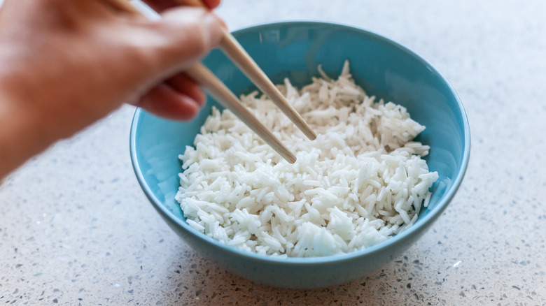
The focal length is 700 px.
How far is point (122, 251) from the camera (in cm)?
35.0
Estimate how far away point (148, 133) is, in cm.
33.7
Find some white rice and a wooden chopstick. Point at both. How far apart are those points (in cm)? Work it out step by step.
White rice: pixel (318, 184), depth ≈ 33.0 cm
Wooden chopstick: pixel (237, 107), depth ≈ 28.9 cm
Difference across the image ≈ 4.9 cm
Depth difference = 33.0 - 28.9 = 4.1 cm
Straight-line distance = sqrt(difference across the image^2 + depth difference^2) = sqrt(4.9^2 + 4.1^2) = 6.4 cm
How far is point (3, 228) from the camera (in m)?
0.360
